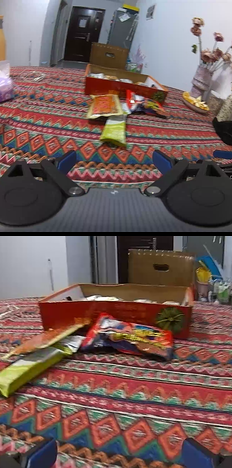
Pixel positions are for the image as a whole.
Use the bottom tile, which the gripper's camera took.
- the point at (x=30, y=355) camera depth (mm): 355
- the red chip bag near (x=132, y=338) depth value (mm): 375
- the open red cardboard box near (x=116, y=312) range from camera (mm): 455
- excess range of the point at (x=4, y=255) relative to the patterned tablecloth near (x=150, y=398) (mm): 2671
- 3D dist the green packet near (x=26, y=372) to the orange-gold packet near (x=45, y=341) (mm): 81
